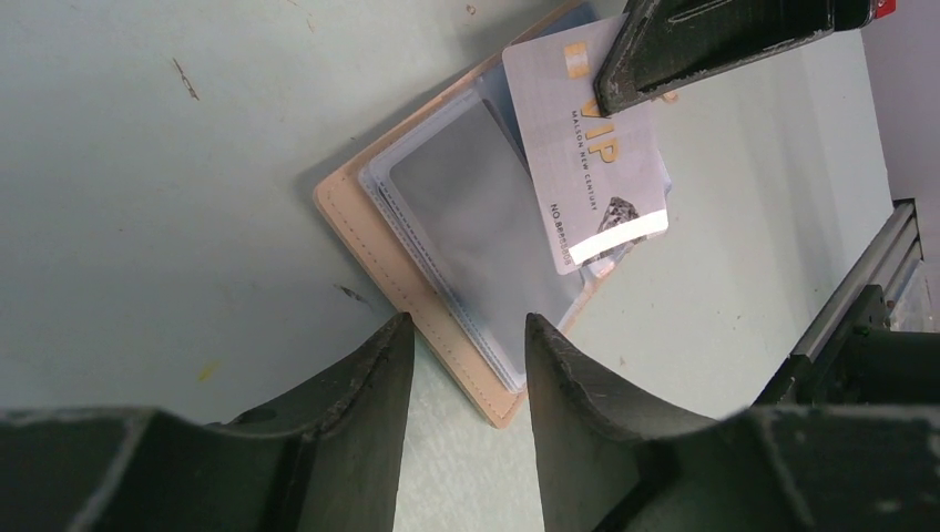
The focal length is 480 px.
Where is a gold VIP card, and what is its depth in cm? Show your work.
Pixel: (592, 152)
Edge pixels: (561, 32), (618, 246)
Size in the image = sqrt((618 - 561)**2 + (246 - 32)**2) = 221 px
True size ~ 8.2 cm
Depth = focal length * true size / size in the image = 480 * 8.2 / 221 = 17.8 cm
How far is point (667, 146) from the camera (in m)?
0.25
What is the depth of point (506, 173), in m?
0.17
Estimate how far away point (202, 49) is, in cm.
12.3
